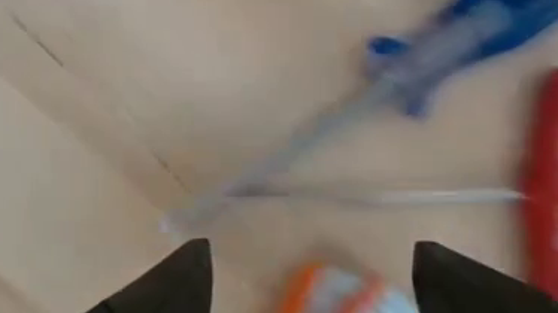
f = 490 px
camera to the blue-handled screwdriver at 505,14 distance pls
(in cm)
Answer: I'd estimate 14.4 cm.
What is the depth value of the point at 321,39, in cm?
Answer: Close to 15.3 cm.
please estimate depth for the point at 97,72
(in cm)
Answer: Around 14.2 cm.
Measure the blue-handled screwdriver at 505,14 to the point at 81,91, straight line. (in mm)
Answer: The distance is about 127 mm.
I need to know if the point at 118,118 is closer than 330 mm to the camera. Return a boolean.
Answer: true
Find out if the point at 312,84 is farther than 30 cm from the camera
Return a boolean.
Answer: false
